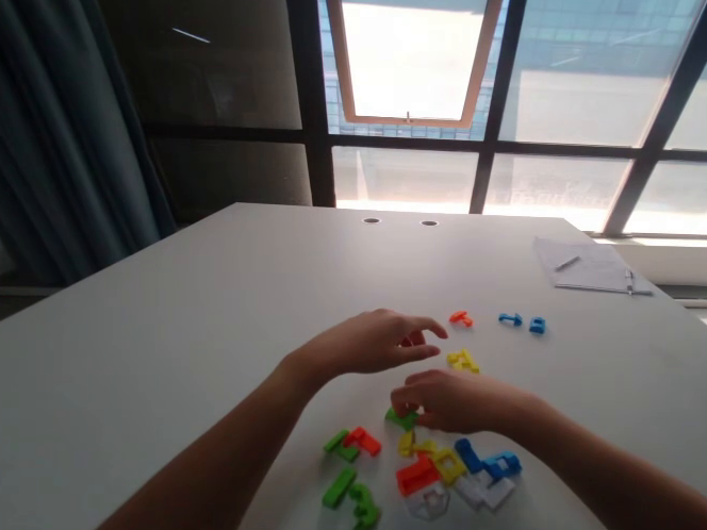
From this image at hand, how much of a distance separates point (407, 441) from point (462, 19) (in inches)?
80.14

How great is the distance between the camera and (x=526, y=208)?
1587 mm

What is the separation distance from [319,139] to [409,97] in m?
0.633

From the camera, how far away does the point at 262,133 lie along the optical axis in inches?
70.83

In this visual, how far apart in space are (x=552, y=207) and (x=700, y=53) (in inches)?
38.65

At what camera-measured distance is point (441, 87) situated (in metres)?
1.626

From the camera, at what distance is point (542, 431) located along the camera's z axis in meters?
0.277

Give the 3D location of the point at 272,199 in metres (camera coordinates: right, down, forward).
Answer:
(-0.419, -0.479, 1.889)

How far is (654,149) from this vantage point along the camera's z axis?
51.09 inches

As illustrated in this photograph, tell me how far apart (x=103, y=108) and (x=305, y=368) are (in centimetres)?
178.5

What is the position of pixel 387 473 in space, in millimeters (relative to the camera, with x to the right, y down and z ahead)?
(39, 283, 362)

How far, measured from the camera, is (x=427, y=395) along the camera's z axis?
35.1cm

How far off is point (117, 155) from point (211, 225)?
3.257 ft

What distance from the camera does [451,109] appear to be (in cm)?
174.4

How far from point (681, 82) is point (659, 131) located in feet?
0.851

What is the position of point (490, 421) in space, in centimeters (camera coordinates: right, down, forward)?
(12.8, 19.4, 30.7)

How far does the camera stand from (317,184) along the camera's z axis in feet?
5.760

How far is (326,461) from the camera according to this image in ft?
1.255
